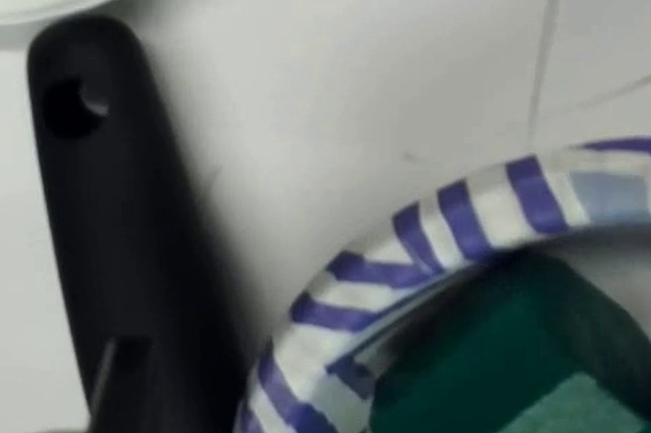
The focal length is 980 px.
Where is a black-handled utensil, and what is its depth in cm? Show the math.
Position in the image: (141, 271)
Edge pixels: (62, 283), (208, 248)
Span in pixels = √((208 − 62)² + (283 − 248)²) = 150 px
Real span ≈ 3.1 cm
Distance = focal length × real span / span in pixels = 980 × 3.1 / 150 = 20.3 cm
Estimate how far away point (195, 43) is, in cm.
19.7
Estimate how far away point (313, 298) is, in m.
0.161
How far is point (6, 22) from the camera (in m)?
0.190
